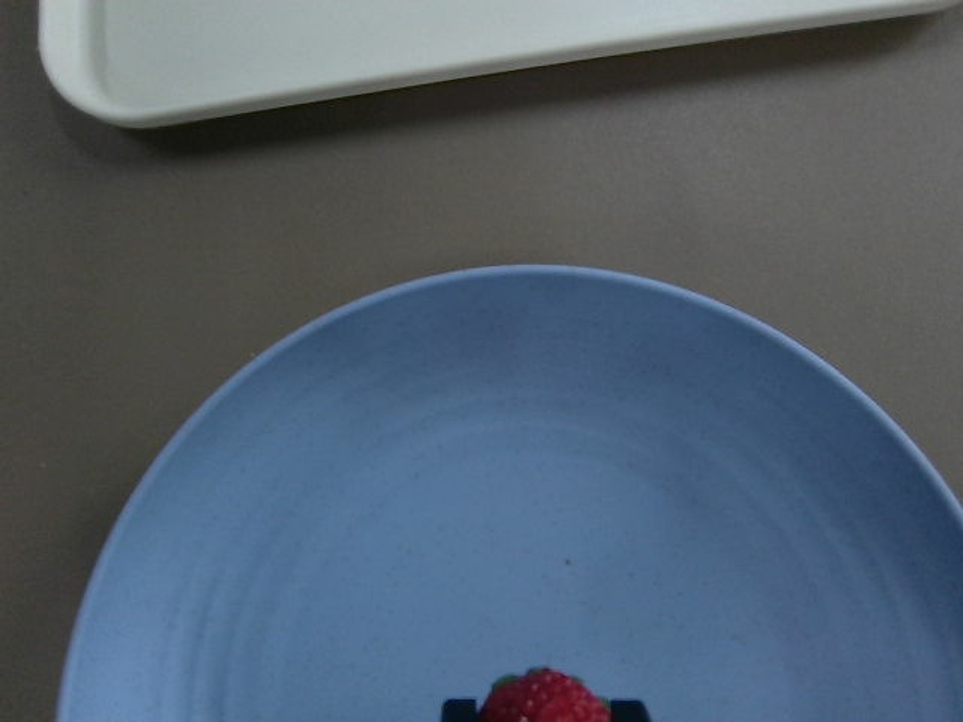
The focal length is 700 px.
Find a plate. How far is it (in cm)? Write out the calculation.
Pixel: (489, 473)
Edge pixels: (510, 266), (510, 670)
Size in pixels = 670 − 266 = 404 px
True size ≈ 10.7 cm
Distance from the camera = focal length × true size / size in pixels = 700 × 10.7 / 404 = 18.5 cm
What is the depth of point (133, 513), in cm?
17.3
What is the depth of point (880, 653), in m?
0.173
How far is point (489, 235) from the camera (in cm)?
21.2
